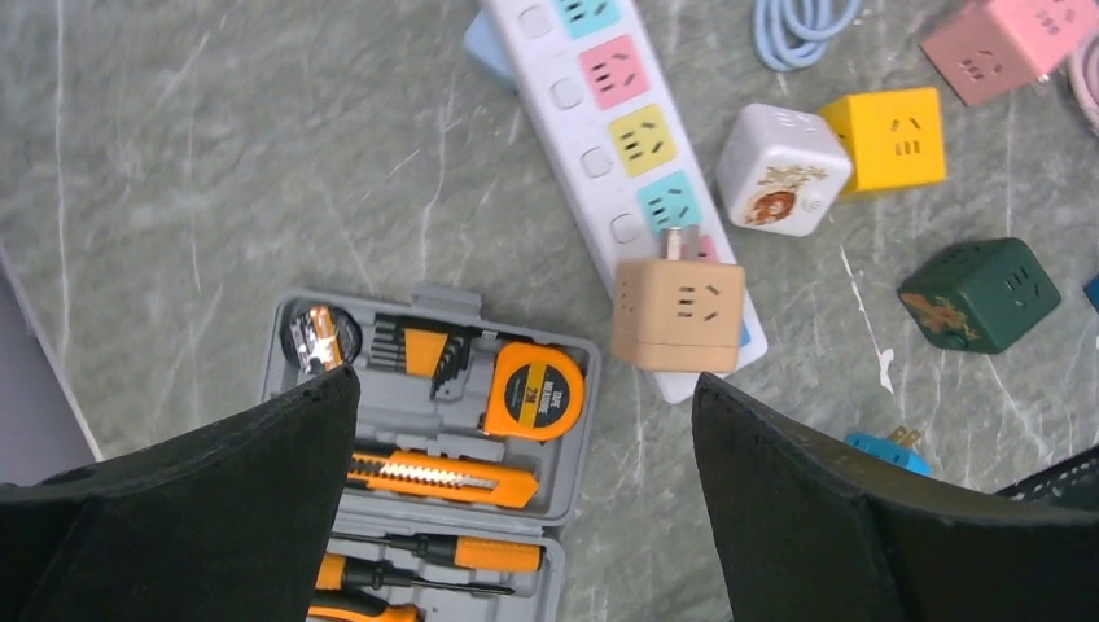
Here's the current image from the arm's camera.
If the arm must approach the plug @ (677, 320) from the side without crossing over the small grey tool kit @ (478, 388) in the image, should it come from the right or left?
Answer: right
Which would be more likely to stick out past the edges of a small coaster if placed on it, the socket @ (616, 77) or the plug @ (677, 320)?
Answer: the plug
If the plug @ (677, 320) is tapped gently on its right side as the camera sees it, so it shifts a bit, are the small grey tool kit @ (478, 388) and the plug @ (677, 320) further apart or closer together afterwards?
Answer: closer together
When packing a bag, which of the plug @ (677, 320) or the socket @ (616, 77) is the bulkier item to fit in?
Answer: the plug
